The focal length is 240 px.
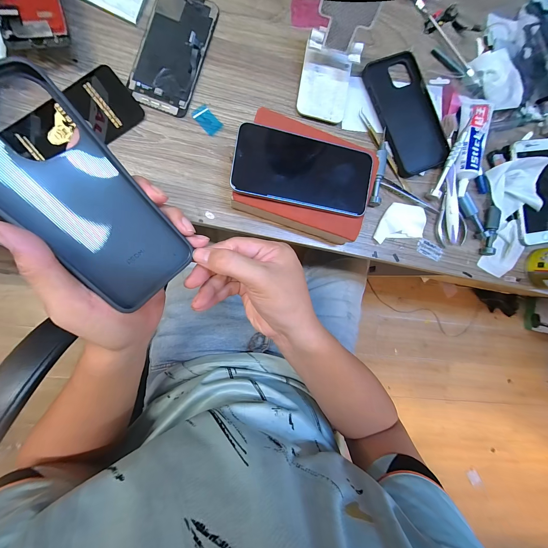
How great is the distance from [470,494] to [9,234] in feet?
6.300

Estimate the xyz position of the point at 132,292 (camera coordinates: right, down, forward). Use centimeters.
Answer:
(-11.9, 1.6, 20.2)

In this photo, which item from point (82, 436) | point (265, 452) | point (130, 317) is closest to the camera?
point (130, 317)

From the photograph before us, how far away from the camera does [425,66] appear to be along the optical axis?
0.348 metres

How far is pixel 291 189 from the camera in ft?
0.911

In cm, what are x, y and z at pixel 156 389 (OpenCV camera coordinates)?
(-20.0, 19.7, 40.9)

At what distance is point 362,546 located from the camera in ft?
0.642

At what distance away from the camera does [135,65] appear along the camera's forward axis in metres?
0.296

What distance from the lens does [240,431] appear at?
10.48 inches

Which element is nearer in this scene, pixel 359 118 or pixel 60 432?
pixel 60 432

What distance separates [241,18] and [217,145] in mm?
171

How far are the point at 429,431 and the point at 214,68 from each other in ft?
5.229

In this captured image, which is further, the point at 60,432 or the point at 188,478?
the point at 60,432

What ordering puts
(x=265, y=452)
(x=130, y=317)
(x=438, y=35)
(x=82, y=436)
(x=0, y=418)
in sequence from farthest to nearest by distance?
(x=438, y=35)
(x=0, y=418)
(x=82, y=436)
(x=265, y=452)
(x=130, y=317)

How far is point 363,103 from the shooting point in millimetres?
334

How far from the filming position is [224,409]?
293 mm

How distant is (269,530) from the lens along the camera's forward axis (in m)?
0.190

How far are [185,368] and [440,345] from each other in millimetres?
1286

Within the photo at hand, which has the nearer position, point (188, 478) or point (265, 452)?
point (188, 478)

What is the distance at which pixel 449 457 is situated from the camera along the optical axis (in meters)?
1.176

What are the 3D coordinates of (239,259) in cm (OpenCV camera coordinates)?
(-3.0, -1.3, 21.0)

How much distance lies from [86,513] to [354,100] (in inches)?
20.26

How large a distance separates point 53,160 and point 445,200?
44.4 centimetres
